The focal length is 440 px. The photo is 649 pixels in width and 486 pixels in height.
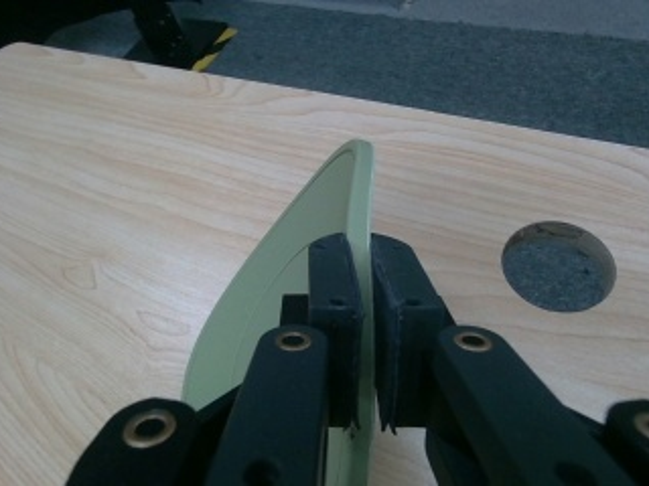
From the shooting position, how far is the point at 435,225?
23.8cm

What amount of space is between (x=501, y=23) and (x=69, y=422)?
1.351m

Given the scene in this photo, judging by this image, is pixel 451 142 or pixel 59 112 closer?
pixel 451 142

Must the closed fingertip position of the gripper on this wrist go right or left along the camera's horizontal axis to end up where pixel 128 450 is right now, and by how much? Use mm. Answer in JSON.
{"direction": "left", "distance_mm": 30}

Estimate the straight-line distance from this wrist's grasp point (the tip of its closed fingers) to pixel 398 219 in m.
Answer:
0.137

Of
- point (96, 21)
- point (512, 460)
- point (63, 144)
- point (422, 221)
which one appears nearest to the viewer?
point (512, 460)

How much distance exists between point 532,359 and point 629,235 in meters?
0.081

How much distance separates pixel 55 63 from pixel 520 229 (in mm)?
431

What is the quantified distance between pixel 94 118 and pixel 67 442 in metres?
0.249

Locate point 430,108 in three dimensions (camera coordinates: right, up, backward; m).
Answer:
(0.263, 0.334, -1.092)

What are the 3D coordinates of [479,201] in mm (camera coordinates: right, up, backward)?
(84, 23, -240)

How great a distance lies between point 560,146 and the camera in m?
0.248

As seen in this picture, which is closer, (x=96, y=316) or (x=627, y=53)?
(x=96, y=316)

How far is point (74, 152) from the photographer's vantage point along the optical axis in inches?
13.16

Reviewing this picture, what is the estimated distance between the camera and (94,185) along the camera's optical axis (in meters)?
0.310

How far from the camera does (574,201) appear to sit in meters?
0.229

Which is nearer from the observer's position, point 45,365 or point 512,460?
point 512,460

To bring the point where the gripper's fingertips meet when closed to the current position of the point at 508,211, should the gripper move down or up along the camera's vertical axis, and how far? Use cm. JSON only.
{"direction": "up", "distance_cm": 2.3}

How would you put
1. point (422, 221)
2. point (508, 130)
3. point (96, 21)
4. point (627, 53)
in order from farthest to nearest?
point (96, 21) → point (627, 53) → point (508, 130) → point (422, 221)

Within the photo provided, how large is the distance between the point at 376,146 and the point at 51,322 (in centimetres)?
22.1

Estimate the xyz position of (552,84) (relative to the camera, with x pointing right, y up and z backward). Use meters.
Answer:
(0.544, 0.380, -1.053)

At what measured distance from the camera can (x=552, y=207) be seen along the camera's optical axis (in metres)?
0.230

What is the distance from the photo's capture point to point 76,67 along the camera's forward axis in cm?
40.0

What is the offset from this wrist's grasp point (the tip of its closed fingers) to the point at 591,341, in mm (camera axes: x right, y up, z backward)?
(109, -36, -80)

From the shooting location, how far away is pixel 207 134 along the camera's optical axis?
0.314m

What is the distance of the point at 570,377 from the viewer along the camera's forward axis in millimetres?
186
